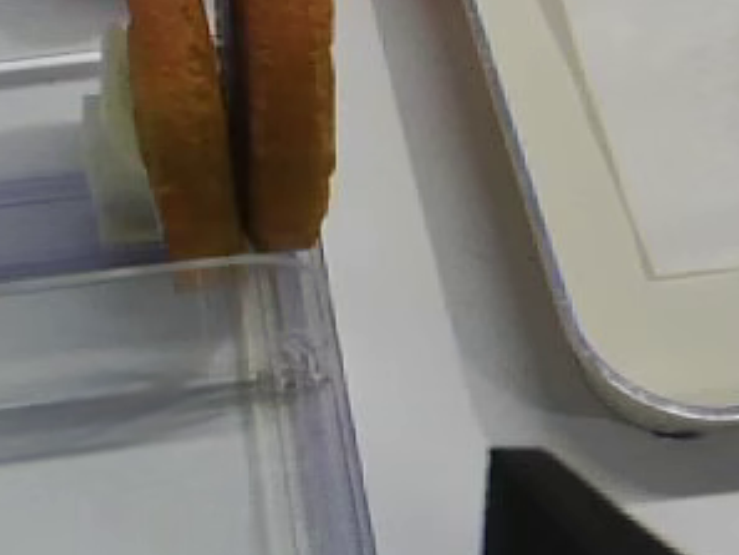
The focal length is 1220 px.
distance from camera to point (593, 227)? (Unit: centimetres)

Maybe 34.1 cm.

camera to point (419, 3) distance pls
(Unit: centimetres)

Estimated at 38.8 cm.

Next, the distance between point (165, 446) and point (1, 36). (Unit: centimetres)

15.5 cm

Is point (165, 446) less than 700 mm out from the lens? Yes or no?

Yes

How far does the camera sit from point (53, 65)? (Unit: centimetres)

About 37.0 cm.

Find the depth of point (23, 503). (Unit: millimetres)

Its depth is about 293 mm.

